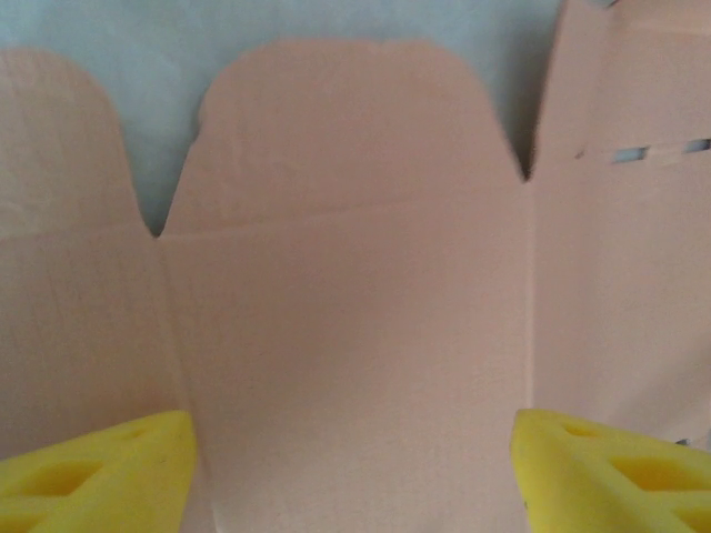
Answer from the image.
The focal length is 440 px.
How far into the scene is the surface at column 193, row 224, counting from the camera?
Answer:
9.8cm
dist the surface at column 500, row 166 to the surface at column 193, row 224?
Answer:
9.4cm
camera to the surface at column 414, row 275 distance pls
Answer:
12.9cm
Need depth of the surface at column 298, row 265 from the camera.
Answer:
11.2cm
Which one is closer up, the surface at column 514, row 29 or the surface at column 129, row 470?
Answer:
the surface at column 129, row 470
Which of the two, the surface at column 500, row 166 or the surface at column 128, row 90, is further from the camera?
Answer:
the surface at column 500, row 166
